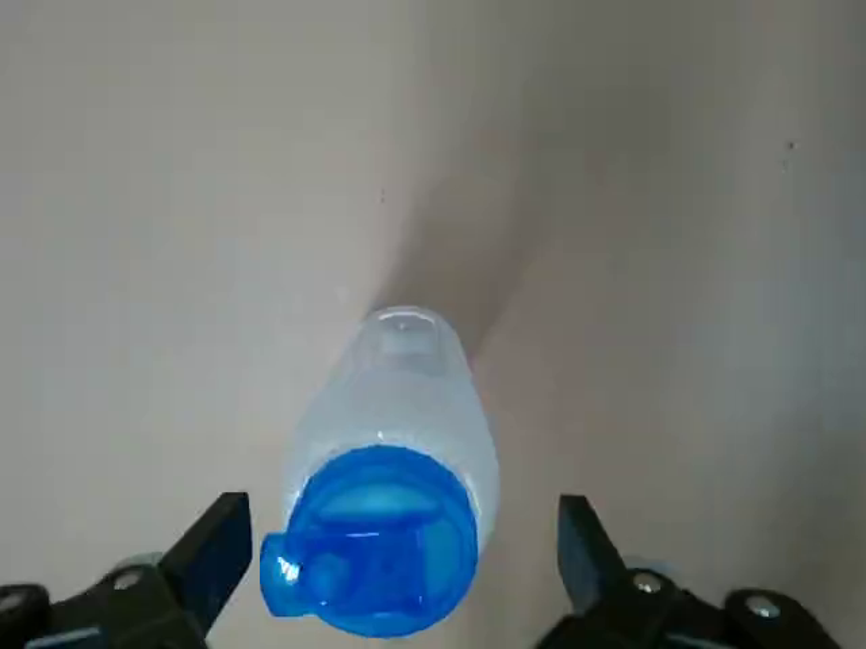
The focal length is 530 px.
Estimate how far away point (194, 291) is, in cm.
38.4
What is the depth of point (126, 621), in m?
0.08
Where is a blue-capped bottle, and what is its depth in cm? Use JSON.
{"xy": [393, 469], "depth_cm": 16.5}
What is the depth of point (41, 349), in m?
0.39
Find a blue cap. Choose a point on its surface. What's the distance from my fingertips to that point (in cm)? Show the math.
Where the fingertips would meet: pixel (407, 502), depth ~ 15.6 cm
Blue cap: pixel (374, 555), depth ~ 15.5 cm
Ahead = object depth - fingertip depth = 15.5 - 15.6 = -0.1 cm
Right of the fingertips ~ -1.0 cm
Down from the fingertips ~ 1.6 cm
Straight-line distance = sqrt(ahead**2 + right**2 + down**2) = sqrt((-0.1)**2 + (-1.0)**2 + 1.6**2) = 1.9 cm
